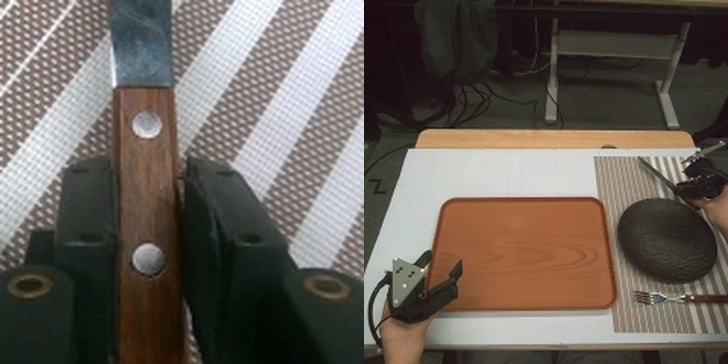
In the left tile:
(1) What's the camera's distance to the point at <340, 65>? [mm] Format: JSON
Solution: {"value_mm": 150}
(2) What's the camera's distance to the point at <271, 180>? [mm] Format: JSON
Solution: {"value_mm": 136}
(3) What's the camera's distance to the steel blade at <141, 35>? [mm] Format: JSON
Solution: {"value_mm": 114}
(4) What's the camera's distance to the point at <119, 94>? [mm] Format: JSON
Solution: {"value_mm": 110}
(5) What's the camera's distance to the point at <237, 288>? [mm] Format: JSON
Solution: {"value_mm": 78}
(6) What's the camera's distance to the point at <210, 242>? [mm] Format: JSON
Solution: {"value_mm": 84}
